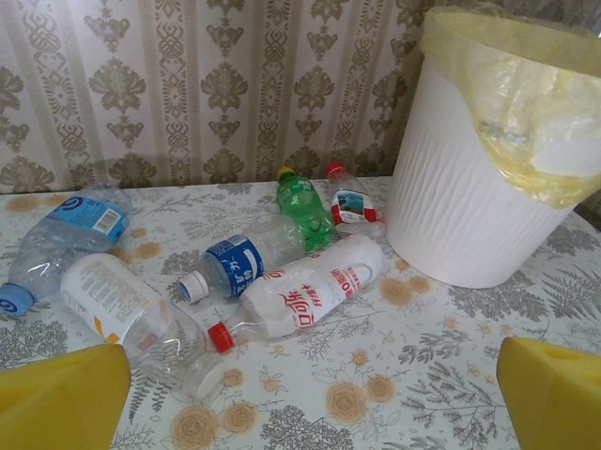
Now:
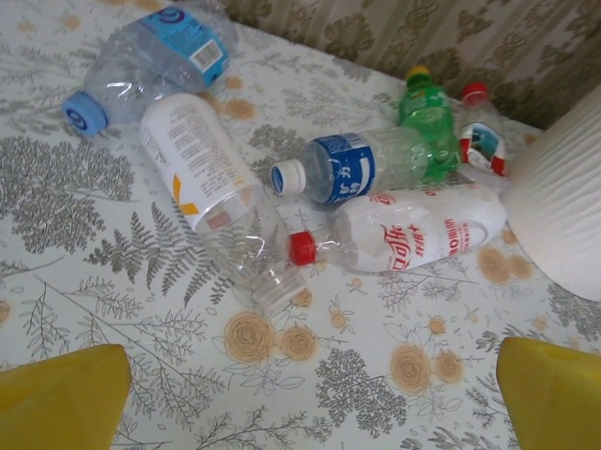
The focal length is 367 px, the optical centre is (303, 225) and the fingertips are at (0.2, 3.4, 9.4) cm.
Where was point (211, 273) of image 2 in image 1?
[149, 386]
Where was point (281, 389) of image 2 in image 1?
out of view
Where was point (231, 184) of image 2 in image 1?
[139, 306]
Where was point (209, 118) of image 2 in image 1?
[113, 265]
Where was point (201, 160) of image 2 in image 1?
[111, 298]
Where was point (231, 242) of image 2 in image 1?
[162, 355]
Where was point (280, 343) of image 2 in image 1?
[223, 423]
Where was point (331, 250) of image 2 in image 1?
[247, 330]
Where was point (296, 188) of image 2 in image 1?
[201, 293]
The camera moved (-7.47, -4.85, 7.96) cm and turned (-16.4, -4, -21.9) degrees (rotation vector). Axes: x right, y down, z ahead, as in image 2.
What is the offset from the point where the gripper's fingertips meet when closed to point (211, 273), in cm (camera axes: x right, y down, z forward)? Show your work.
Match in image 1: (149, 386)
Lens distortion: small
Corrected for the turn = (149, 386) rotated by (16.4, 4, 21.9) degrees = (160, 215)
Shift in y = 215 - 273 = -58 px
Pixels from centre = 215 - 225 = -10 px
Depth = (focal length * move down - pixels from centre * move ahead) / shift = (367 * (-4.85) - (-10) * 7.96) / (-58) = (-1779.95 - (-79.6)) / (-58) = -1700.35 / (-58) = 29.3 cm
Right of the camera = (x - centre x) * depth / focal length = (211 - 303) * 29.3 / 367 = -7.3 cm
Down from the camera = (y - centre y) * depth / focal length = (273 - 225) * 29.3 / 367 = 3.8 cm
Offset = (right, down, depth) - fingertips = (-7.3, 3.8, 29.3) - (0.2, 3.4, 9.4) = (-7.5, 0.4, 19.9) cm
Between the fingers? no
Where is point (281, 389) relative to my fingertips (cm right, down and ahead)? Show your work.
Match in image 1: out of view, so can't triangulate
Depth by eye: about 28.0 cm
Right of the camera = (x - centre x) * depth / focal length = (281 - 303) * 28.0 / 367 = -1.7 cm
Down from the camera = (y - centre y) * depth / focal length = (389 - 225) * 28.0 / 367 = 12.5 cm
Offset = (right, down, depth) - fingertips = (-1.7, 12.5, 28.0) - (0.2, 3.4, 9.4) = (-1.9, 9.1, 18.6) cm
Between the fingers? no
